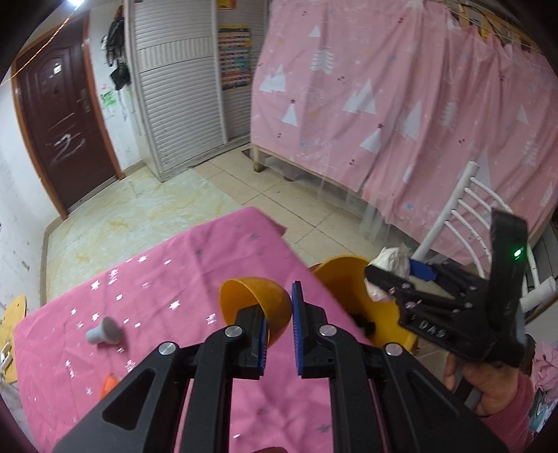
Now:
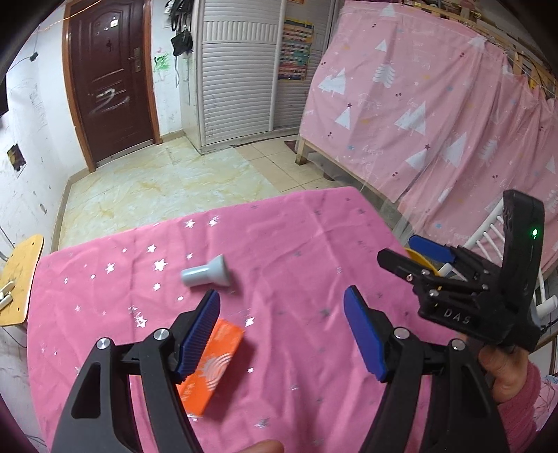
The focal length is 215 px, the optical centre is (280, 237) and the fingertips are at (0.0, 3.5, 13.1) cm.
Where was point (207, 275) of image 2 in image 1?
[98, 335]
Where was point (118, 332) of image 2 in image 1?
[63, 382]
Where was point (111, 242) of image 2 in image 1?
[54, 306]
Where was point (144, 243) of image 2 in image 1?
[69, 307]
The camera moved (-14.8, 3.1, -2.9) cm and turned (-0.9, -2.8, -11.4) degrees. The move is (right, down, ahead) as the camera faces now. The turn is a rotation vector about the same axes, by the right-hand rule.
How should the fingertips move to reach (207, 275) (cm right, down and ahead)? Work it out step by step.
In image 1: (98, 335)
Lens distortion: too large to triangulate
Depth by eye ~ 20.2 cm
Right of the camera ~ -7.2 cm
Down from the camera ~ 3.7 cm
From the fingertips = (right, down, depth) - fingertips = (-7.2, 3.7, 20.2) - (0.0, 3.5, 13.1) = (-7.2, 0.2, 7.1) cm
Between the fingers? no
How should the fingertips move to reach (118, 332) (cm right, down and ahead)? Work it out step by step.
In image 1: (63, 382)
Lens distortion: too large to triangulate
Depth by eye ~ 16.1 cm
Right of the camera ~ -17.1 cm
Down from the camera ~ 10.0 cm
From the fingertips = (right, down, depth) - fingertips = (-17.1, 10.0, 16.1) - (0.0, 3.5, 13.1) = (-17.1, 6.5, 3.0) cm
Between the fingers? no
